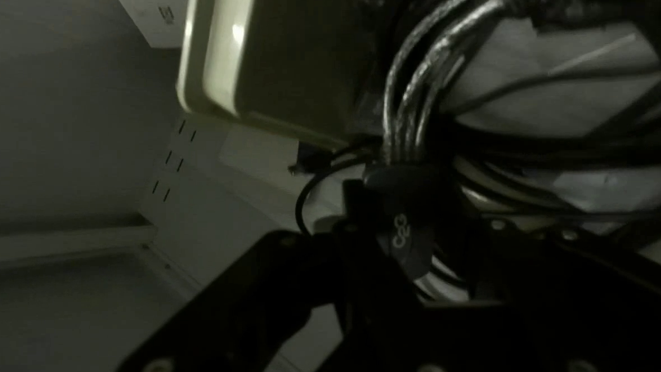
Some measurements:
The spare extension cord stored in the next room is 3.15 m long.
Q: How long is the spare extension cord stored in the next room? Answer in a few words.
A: 3.15 m
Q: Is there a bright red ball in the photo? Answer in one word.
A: No
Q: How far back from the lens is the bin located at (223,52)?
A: Somewhere near 15.8cm.
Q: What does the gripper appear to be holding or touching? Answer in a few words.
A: A dark cable connector
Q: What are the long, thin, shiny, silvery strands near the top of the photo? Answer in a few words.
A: Cables
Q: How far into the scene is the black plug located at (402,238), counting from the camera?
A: Close to 15.0cm.
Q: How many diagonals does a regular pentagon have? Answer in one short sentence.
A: A regular pentagon has five diagonals.
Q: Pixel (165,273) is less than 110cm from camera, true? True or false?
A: True
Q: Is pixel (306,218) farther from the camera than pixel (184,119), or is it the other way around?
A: Farther: pixel (184,119)
